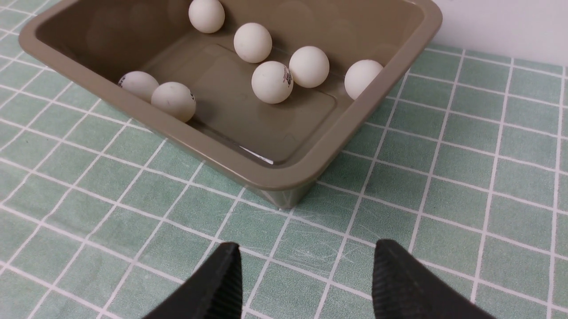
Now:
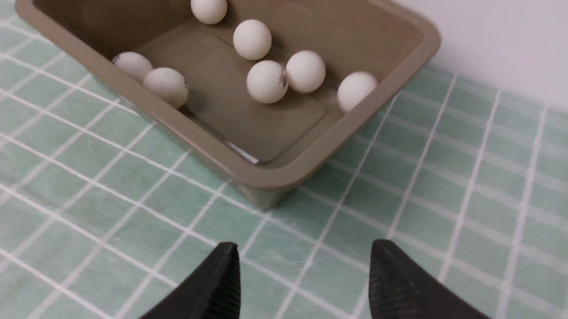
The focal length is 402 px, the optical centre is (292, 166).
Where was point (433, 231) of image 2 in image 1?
[461, 208]
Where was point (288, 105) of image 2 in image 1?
[296, 102]
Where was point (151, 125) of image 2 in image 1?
[164, 140]
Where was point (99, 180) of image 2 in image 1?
[122, 200]
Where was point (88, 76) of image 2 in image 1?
[99, 100]
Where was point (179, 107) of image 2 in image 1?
[188, 120]
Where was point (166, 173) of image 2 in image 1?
[185, 185]
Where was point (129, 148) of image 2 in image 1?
[147, 165]
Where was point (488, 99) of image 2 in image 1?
[501, 68]
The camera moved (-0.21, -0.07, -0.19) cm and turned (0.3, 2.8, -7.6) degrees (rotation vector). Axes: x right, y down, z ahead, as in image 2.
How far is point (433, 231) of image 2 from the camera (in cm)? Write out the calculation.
Match in image 1: (461, 208)
Lens distortion: small
Without the rotation = (461, 208) rotated by (-0.3, -2.8, 7.6) degrees = (432, 230)
Parallax in x = 432 - 433 = -1 px, too small to triangulate
Estimated depth ≈ 34.8 cm
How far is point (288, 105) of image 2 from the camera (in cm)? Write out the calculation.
Match in image 1: (296, 102)
Lens distortion: small
Without the rotation = (296, 102) rotated by (-0.3, -2.8, 7.6) degrees = (285, 104)
Parallax in x = 285 - 288 = -3 px, too small to triangulate
Estimated depth ≈ 42.1 cm
